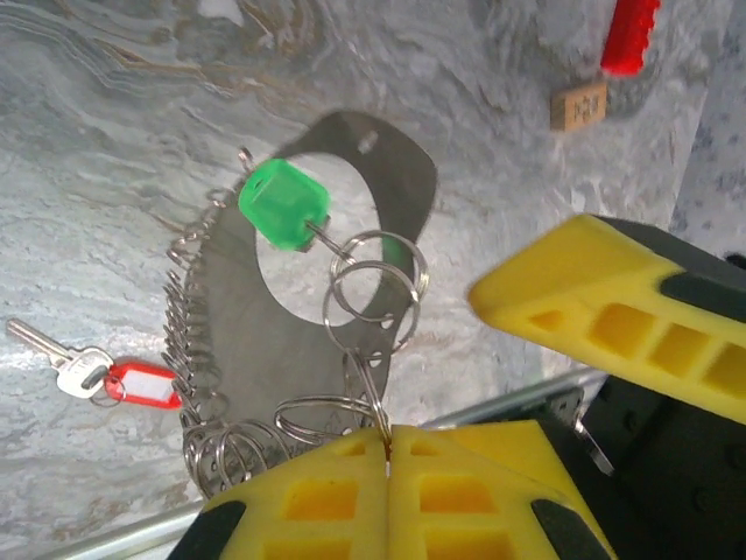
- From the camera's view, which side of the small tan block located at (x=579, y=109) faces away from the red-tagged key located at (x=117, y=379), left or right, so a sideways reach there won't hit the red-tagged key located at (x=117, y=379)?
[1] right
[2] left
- 1
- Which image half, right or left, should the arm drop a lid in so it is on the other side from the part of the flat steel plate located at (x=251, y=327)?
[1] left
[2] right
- 2
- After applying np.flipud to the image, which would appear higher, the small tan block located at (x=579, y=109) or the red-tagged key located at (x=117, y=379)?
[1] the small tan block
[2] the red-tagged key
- 2
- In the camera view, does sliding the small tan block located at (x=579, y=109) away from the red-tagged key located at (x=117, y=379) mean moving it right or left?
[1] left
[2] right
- 2
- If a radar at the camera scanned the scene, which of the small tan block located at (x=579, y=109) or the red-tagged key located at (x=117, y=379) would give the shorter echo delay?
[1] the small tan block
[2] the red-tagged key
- 2
